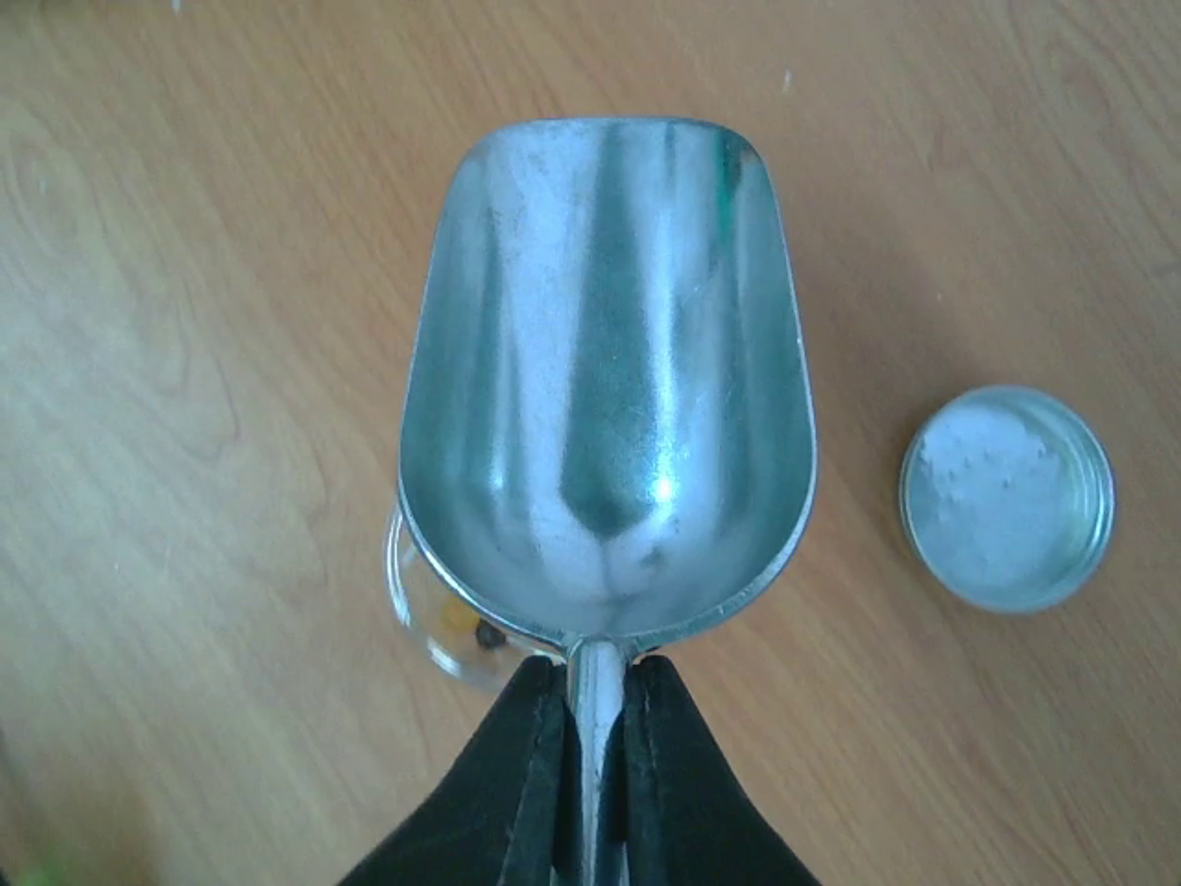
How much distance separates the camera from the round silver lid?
about 28.6 centimeters
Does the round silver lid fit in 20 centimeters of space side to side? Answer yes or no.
yes
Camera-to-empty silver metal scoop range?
about 12.4 centimeters
